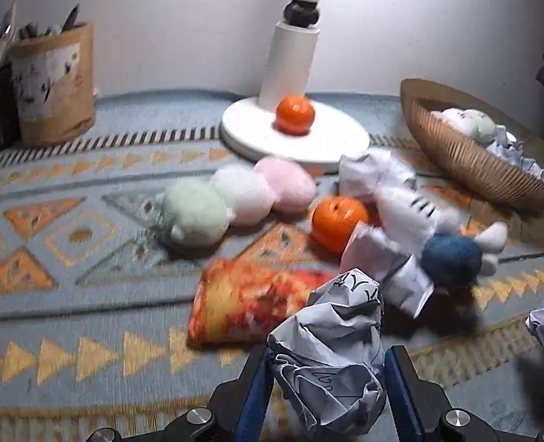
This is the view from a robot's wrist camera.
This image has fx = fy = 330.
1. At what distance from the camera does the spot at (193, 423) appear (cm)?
6.9cm.
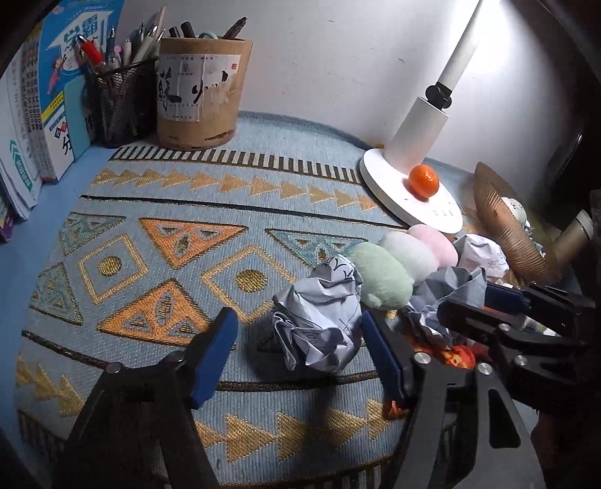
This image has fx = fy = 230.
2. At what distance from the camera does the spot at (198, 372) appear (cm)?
6.6cm.
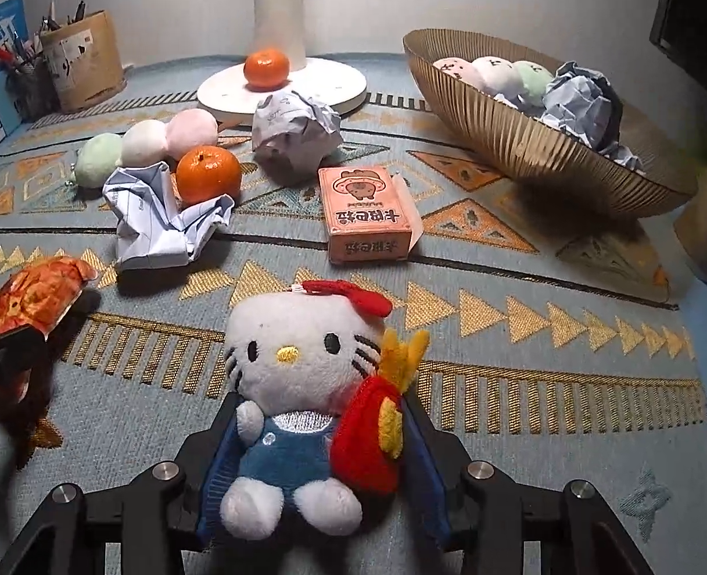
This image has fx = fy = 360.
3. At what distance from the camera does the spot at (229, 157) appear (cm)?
18.5cm.
